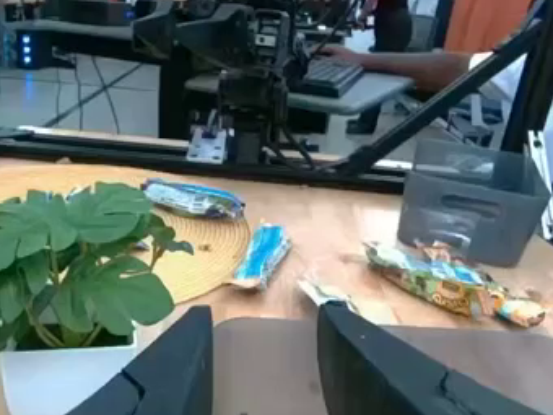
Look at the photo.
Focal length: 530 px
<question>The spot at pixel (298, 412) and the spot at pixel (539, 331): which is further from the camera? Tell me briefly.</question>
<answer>The spot at pixel (539, 331).</answer>
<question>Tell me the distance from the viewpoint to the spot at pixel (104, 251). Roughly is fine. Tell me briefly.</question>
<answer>9 inches, roughly.</answer>
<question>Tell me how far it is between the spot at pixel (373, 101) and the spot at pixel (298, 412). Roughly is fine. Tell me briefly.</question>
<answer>Best guess: 34 inches.</answer>
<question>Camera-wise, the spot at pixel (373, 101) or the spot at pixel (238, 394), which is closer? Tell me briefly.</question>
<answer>The spot at pixel (238, 394) is closer.</answer>
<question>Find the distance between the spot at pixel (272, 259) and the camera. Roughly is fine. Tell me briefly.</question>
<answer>Close to 19 inches.</answer>
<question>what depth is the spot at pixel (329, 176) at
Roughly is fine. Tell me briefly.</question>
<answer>Somewhere near 29 inches.</answer>
